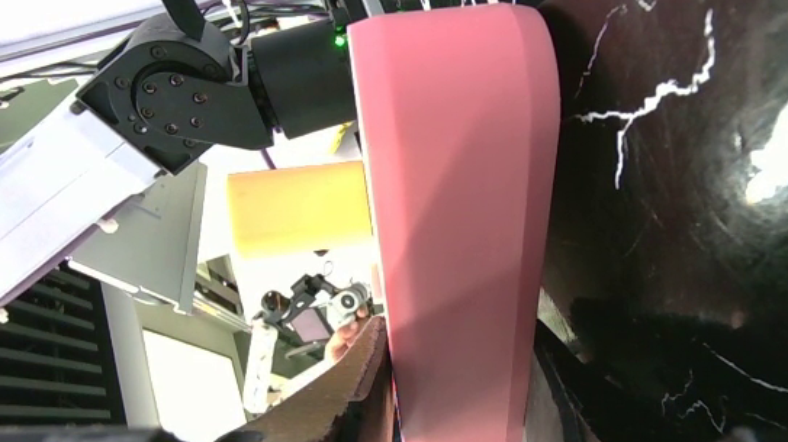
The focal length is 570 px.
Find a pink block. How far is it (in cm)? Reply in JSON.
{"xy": [456, 86], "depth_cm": 8.0}
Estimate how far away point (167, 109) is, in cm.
30.2
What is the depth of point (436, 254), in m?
0.096
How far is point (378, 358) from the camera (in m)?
0.110
